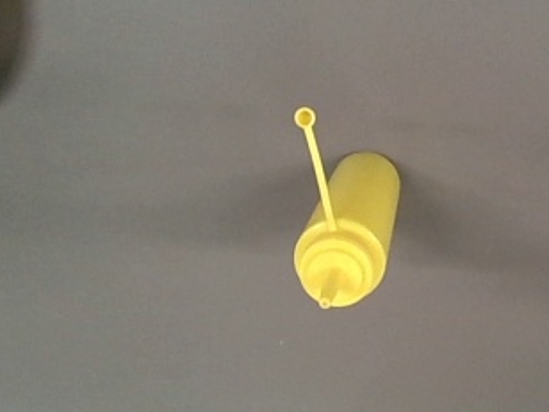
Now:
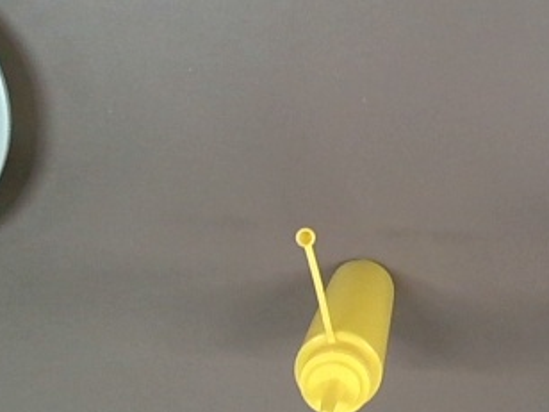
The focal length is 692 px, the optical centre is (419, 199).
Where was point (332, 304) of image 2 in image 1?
[334, 191]
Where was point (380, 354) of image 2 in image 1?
[384, 244]
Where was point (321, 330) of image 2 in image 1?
[322, 218]
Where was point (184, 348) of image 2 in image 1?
[183, 242]
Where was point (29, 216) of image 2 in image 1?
[17, 101]
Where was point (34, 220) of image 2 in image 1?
[23, 105]
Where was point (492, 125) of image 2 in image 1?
[508, 8]
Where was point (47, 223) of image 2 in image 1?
[36, 109]
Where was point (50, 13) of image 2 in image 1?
out of view
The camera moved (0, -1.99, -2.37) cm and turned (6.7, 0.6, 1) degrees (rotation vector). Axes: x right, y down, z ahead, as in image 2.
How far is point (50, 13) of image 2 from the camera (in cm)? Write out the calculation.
Match in image 1: out of view, so can't triangulate
Estimated depth ≈ 46.8 cm
